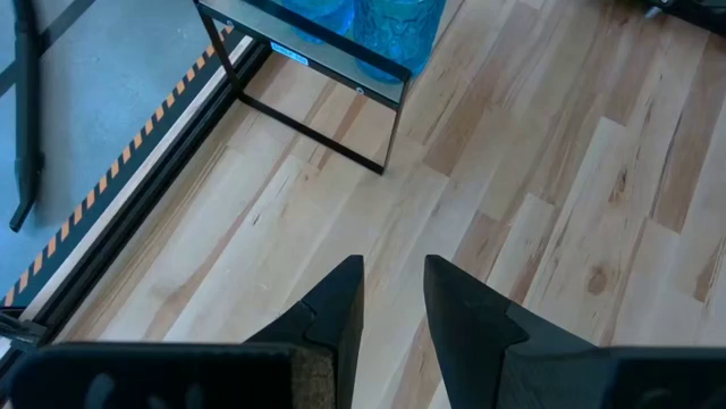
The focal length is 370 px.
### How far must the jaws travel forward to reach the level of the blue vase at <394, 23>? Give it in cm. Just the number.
16.7

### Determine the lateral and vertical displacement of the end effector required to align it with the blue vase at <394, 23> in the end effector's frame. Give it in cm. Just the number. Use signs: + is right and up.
0.8, 8.7

